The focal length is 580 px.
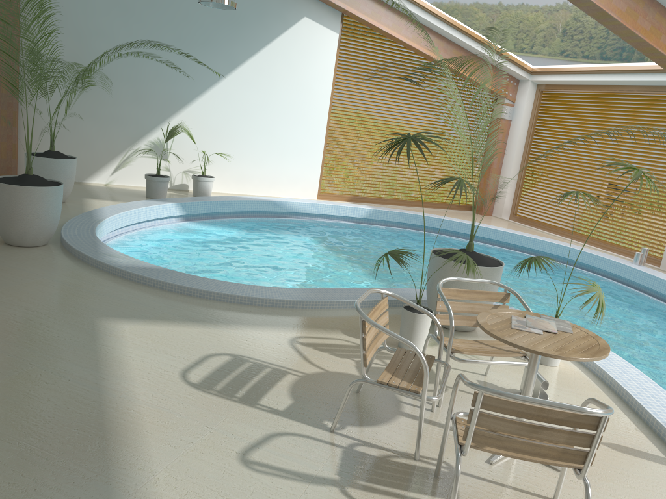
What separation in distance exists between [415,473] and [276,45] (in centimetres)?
930

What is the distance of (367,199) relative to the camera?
41.0ft

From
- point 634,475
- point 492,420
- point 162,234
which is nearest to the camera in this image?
point 492,420

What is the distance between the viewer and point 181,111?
10314 millimetres

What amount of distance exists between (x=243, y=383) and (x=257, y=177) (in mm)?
7945

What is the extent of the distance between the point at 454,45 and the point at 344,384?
9790 mm

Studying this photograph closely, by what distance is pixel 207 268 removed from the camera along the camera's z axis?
22.6 feet

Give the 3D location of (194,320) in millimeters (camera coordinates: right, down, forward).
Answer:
(-1093, 561, 4540)

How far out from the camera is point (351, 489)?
8.98ft

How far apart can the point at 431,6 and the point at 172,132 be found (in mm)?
5402

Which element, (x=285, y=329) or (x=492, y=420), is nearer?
(x=492, y=420)

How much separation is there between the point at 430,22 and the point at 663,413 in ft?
29.9

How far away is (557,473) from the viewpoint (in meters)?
3.12

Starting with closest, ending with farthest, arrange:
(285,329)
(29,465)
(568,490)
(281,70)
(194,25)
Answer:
(29,465), (568,490), (285,329), (194,25), (281,70)

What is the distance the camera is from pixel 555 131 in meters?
12.3

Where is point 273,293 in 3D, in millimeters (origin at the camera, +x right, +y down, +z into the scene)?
(-540, 398, 5230)

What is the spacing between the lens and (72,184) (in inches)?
321

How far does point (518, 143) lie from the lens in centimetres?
1272

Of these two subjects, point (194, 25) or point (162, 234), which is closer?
point (162, 234)

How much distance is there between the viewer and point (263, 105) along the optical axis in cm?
1088

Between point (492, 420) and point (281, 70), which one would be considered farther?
point (281, 70)

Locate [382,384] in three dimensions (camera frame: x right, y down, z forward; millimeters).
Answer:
(266, 721, 3080)

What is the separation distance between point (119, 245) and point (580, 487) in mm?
6068
